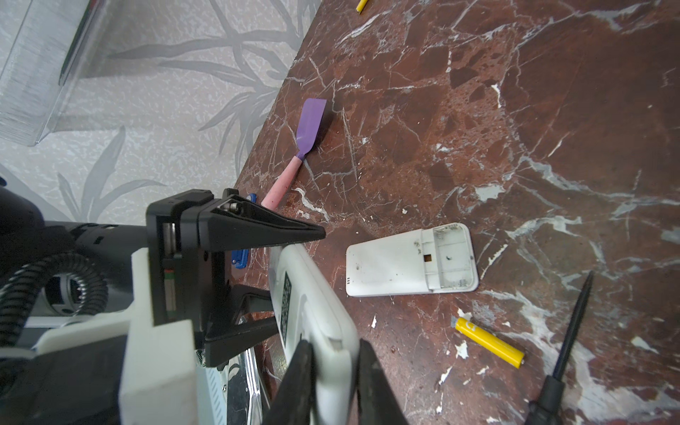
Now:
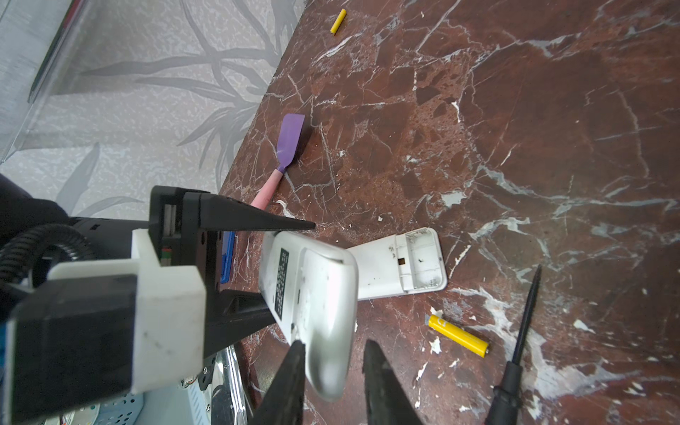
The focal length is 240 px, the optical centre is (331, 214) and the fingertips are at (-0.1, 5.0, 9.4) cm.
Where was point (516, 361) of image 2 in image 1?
[557, 376]
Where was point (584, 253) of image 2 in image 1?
[650, 260]
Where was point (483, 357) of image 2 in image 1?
[518, 368]
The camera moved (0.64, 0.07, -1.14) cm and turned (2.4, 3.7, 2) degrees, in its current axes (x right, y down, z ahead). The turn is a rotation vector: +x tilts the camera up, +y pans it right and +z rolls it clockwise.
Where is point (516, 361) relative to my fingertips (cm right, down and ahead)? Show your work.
Same point in image 1: (557, 376)
Lens distortion: small
With the camera's turn undone = (557, 376) rotated by (-2.4, -3.7, -2) degrees = (540, 374)
Shift in x = 540 - 516 = 24 px
Pixels from centre = 540 - 331 = 209 px
Depth = (focal length · move right - pixels from centre · move ahead) / shift = (240 · 0.64 - 209 · (-1.14)) / 24 = (153.6 - (-238.26)) / 24 = 391.86 / 24 = 16.3 cm
Right of the camera ≈ 12.7 cm
Down from the camera ≈ 9.4 cm
Offset = (right, down, depth) - fingertips = (12.7, 9.4, 16.3) - (-0.1, 5.0, 9.4) = (12.8, 4.4, 6.9) cm
Is that point where the fingertips would close? no
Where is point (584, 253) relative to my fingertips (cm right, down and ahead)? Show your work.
Same point in image 1: (650, 260)
Lens distortion: small
With the camera's turn undone = (650, 260) rotated by (-2.4, -3.7, -2) degrees = (614, 256)
Shift in x = 614 - 584 = 30 px
Pixels from centre = 614 - 331 = 283 px
Depth = (focal length · move right - pixels from centre · move ahead) / shift = (240 · 0.64 - 283 · (-1.14)) / 30 = (153.6 - (-322.62)) / 30 = 476.22 / 30 = 15.9 cm
Right of the camera ≈ 16.8 cm
Down from the camera ≈ 2.4 cm
Offset = (right, down, depth) - fingertips = (16.8, 2.4, 15.9) - (-0.1, 5.0, 9.4) = (16.9, -2.6, 6.5) cm
Is that point where the fingertips would close? no
